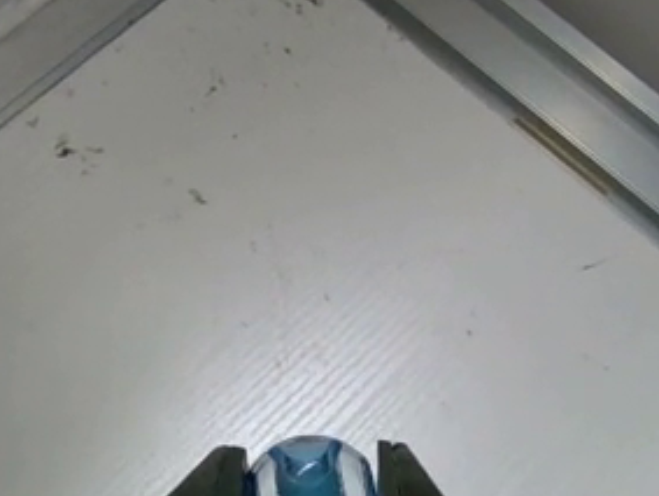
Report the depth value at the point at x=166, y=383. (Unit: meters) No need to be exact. 0.27 m
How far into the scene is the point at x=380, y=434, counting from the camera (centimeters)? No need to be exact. 27 cm
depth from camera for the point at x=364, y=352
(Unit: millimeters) 279 mm
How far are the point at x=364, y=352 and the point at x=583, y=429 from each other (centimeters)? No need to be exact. 7 cm
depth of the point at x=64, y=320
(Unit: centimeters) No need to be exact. 28 cm
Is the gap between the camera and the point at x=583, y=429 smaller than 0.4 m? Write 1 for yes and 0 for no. 1
